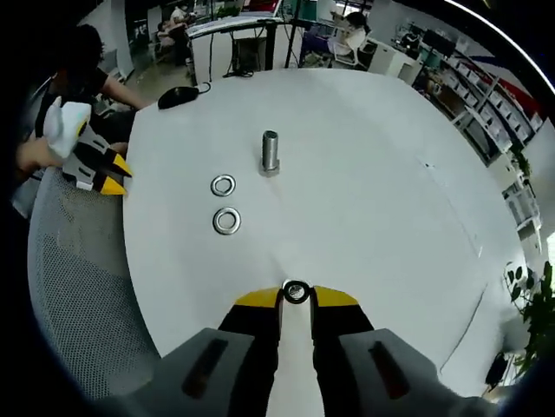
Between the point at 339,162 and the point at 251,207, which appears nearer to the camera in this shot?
the point at 251,207

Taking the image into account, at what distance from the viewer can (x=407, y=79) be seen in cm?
251.4

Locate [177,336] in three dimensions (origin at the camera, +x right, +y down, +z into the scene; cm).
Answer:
(-13.0, 15.0, 14.3)

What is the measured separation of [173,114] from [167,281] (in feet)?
1.155

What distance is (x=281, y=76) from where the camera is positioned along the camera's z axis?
0.434 m

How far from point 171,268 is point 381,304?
0.264m

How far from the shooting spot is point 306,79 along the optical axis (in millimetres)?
439

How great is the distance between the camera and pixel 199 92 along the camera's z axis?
0.346m

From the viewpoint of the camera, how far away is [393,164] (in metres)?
0.305

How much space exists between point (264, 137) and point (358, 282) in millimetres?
208

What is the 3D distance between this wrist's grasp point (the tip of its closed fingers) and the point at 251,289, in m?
0.085

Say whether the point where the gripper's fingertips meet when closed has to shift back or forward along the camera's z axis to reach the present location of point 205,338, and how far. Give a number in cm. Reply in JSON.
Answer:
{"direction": "back", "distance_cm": 7.7}

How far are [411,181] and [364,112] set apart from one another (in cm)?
21.2

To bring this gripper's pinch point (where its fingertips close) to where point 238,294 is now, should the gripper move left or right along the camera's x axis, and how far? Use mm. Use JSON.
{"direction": "left", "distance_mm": 67}

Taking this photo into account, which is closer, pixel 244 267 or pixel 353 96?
pixel 244 267

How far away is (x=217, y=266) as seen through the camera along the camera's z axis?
191 mm

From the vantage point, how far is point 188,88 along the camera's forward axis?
330mm

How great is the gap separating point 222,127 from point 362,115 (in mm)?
316

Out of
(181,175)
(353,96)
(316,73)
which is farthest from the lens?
(316,73)

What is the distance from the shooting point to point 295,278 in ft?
0.642

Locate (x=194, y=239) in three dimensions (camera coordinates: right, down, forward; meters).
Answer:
(-0.116, 0.039, 0.202)

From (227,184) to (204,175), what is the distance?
43mm

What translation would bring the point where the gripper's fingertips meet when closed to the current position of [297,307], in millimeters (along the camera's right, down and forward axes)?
(-3, 54, 53)

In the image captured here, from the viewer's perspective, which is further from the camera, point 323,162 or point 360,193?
point 323,162

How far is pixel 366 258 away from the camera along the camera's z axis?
0.705 feet

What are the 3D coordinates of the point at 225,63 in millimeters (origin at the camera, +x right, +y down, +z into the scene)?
(-724, -1625, 1510)

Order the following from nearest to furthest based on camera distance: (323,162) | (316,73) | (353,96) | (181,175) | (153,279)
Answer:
(153,279) → (181,175) → (323,162) → (353,96) → (316,73)
